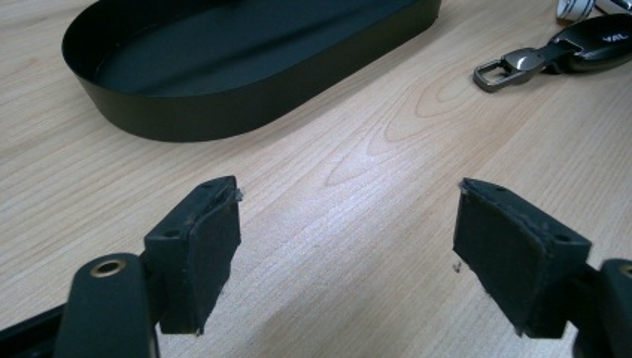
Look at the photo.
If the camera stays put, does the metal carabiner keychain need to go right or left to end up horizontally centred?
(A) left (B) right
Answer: (A)
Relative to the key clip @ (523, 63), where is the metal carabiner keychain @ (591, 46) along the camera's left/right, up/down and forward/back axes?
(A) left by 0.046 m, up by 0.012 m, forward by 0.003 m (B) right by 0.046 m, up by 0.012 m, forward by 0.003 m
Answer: (B)
